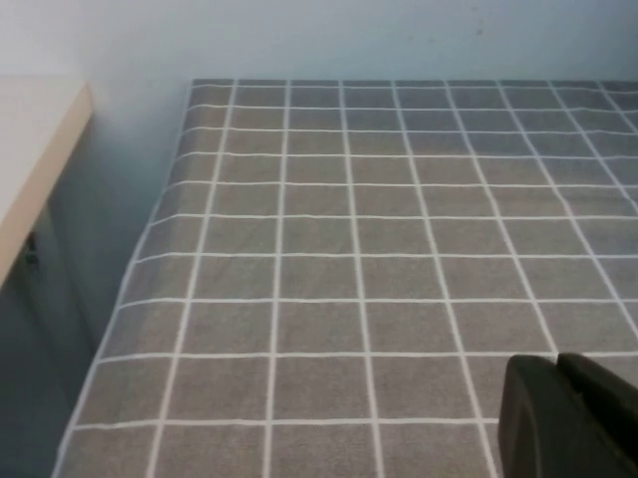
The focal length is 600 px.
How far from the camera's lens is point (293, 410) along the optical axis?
29.2cm

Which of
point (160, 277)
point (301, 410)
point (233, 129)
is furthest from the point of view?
point (233, 129)

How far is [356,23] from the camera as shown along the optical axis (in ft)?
1.84

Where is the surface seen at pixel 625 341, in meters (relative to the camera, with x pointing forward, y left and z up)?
(0.329, -0.168, -0.051)

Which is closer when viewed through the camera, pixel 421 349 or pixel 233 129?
pixel 421 349

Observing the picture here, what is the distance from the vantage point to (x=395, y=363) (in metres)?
0.31

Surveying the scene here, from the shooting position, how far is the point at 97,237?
71.1 cm

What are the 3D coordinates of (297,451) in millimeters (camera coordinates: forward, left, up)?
(275, 8, -93)

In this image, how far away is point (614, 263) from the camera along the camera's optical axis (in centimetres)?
38.1

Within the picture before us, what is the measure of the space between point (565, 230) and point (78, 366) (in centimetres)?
62.5

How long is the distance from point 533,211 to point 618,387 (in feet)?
1.15

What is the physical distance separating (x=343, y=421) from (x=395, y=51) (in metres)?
0.40

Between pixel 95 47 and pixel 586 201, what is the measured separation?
449 millimetres

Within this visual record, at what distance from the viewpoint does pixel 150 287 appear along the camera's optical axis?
1.184ft

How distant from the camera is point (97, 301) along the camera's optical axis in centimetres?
77.7

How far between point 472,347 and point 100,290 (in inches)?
22.33

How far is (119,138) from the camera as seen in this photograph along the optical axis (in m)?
0.63

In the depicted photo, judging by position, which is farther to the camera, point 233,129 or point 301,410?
point 233,129

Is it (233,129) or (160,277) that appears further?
(233,129)

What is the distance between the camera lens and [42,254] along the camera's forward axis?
26.07 inches

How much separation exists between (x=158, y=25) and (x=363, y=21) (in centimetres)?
18.8

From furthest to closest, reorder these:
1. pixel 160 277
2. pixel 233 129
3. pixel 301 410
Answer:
pixel 233 129 > pixel 160 277 > pixel 301 410

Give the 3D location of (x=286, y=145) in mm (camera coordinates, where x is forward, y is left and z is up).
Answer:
(494, 24, 83)
